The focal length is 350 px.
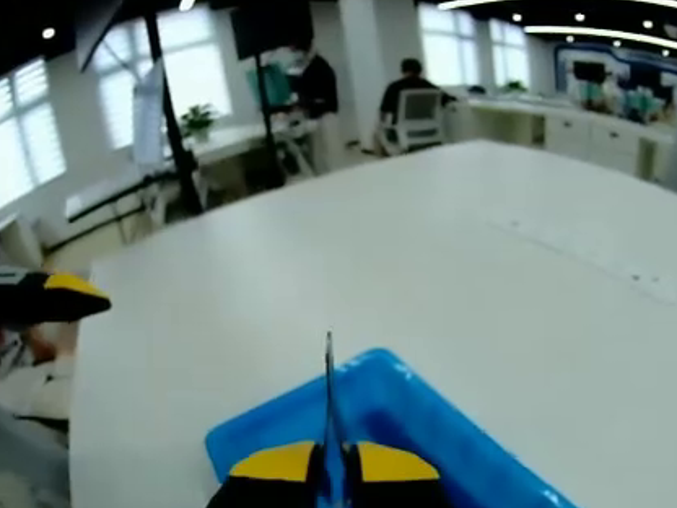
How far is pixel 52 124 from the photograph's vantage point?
9.046 feet

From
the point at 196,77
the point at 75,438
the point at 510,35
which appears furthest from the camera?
the point at 510,35

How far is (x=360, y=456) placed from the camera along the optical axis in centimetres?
8.6

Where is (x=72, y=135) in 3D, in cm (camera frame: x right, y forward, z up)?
(-304.4, 294.2, 143.0)

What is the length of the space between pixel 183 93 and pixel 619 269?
4260mm

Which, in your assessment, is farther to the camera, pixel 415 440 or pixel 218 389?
pixel 218 389

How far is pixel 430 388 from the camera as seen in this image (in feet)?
0.568

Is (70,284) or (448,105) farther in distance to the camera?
(448,105)

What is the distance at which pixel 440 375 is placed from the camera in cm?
24.8

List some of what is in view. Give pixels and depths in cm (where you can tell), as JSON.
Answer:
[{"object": "container", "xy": [490, 484], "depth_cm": 13.5}, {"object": "tweezers", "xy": [327, 398]}]

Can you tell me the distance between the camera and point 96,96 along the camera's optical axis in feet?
9.669

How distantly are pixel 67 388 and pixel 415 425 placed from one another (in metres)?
0.659

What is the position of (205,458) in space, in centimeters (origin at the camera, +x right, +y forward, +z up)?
(-9.4, 20.0, -14.3)

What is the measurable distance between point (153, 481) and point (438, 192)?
1.990 feet

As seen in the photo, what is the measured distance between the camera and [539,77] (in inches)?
217.47

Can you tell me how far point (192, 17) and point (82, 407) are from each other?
4.439 metres

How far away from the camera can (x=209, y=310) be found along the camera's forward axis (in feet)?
1.204

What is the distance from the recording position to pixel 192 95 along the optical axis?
3.521 metres
